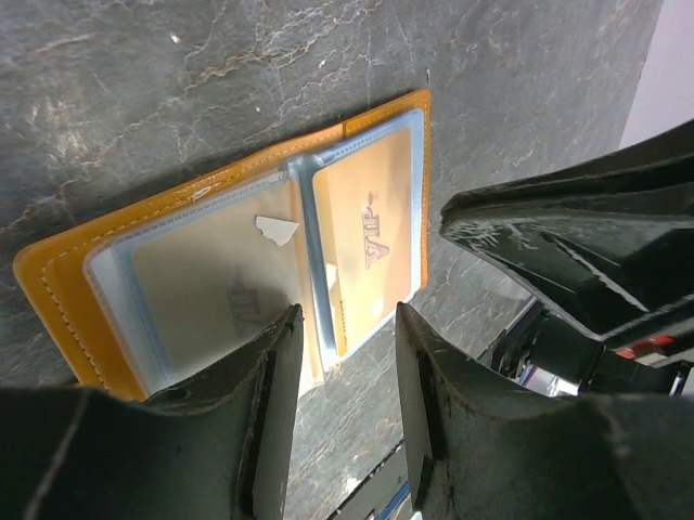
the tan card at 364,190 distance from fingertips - 48 millimetres.
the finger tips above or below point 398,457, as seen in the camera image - Above.
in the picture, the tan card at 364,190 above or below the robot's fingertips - Above.
